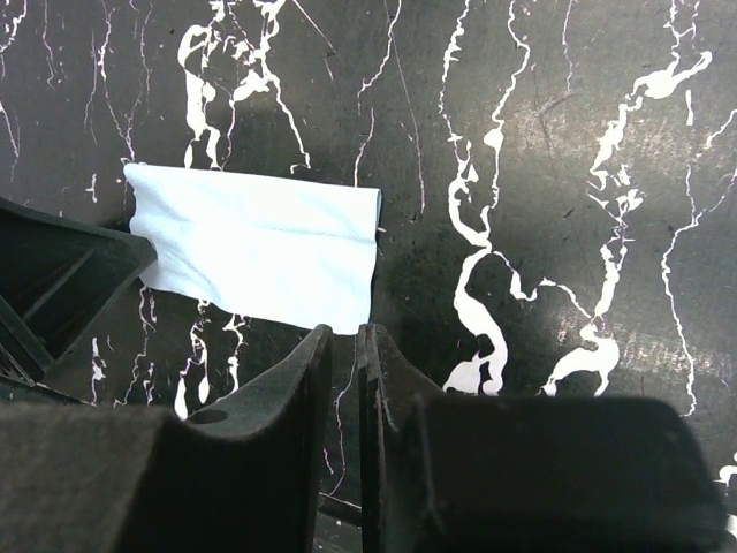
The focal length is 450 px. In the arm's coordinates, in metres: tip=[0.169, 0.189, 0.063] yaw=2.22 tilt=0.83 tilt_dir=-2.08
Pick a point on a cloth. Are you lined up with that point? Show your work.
Cloth: pixel (270, 248)
Where the gripper would land if lowered vertically: (394, 304)
Error right in the image ≈ -0.060 m
Error up in the image ≈ 0.023 m
Image right, in the arm's axes = (cos(yaw), sin(yaw)) = (cos(2.22), sin(2.22)) = (-0.605, 0.797)
Image up, in the arm's axes = (-sin(yaw), cos(yaw)) = (-0.797, -0.605)
Move = error right × image right + error up × image up = -0.060 × (-0.605, 0.797) + 0.023 × (-0.797, -0.605) = (0.018, -0.062) m
Target = tip + move = (0.169, 0.189) + (0.018, -0.062) = (0.187, 0.127) m
Distance to move = √(0.018² + (-0.062)²) = 0.065 m
Lined up (within 0.02 m)? 0.065 ≥ 0.02, so no
